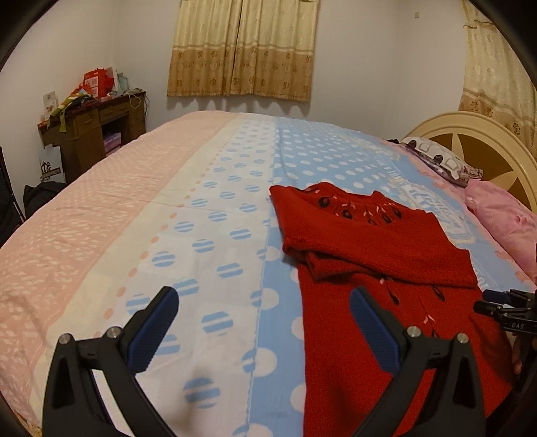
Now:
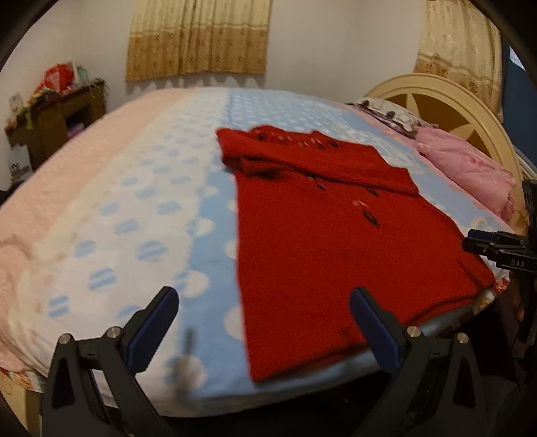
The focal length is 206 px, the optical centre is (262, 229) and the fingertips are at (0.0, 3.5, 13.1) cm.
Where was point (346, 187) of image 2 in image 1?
[415, 291]
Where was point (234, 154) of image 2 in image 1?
[298, 245]
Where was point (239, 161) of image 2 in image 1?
[305, 255]
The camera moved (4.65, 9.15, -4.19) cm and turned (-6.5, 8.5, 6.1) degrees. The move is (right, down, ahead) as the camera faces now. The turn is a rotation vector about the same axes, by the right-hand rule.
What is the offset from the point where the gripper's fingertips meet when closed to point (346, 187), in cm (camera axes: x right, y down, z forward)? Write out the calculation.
In image 1: (415, 291)
Lens distortion: too large to triangulate
Estimated depth: about 26.2 cm
Right of the camera: about 11.4 cm
Down from the camera: about -5.8 cm
Offset = (right, down, depth) - fingertips = (11.4, -5.8, 26.2) - (0.0, 3.5, 13.1) = (11.4, -9.3, 13.1) cm
If I closed now, would that point be between the fingertips? no
